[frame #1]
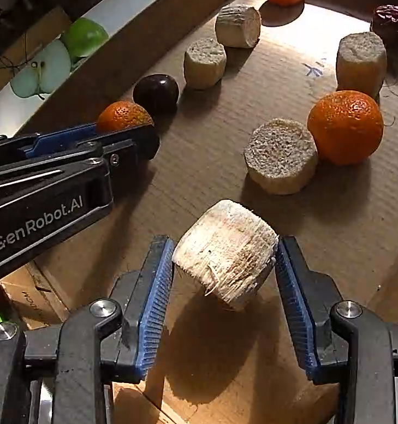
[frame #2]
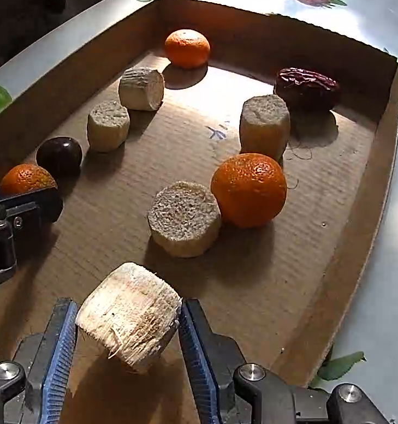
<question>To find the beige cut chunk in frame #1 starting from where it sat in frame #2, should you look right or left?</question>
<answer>right</answer>
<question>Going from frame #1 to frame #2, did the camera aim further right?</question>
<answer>yes</answer>
